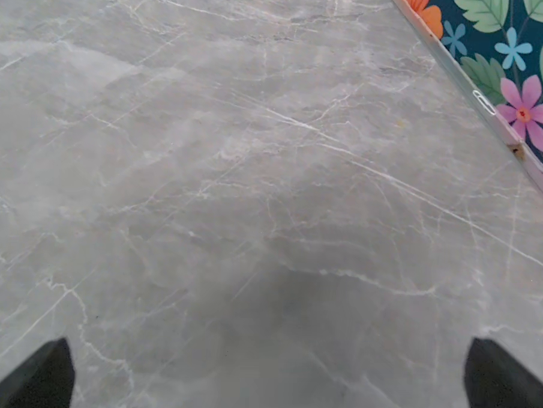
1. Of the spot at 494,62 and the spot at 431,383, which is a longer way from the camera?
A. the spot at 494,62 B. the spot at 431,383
A
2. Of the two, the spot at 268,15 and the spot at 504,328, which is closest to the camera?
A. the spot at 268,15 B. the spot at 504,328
B
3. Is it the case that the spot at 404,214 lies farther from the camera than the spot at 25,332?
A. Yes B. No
A
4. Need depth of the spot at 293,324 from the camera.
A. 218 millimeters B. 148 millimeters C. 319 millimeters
A
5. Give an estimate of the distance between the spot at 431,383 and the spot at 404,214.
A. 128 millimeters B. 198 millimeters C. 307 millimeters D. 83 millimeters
D
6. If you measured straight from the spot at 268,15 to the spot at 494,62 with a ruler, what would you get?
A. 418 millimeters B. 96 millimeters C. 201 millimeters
C
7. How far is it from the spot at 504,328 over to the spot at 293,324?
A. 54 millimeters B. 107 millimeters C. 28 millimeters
B
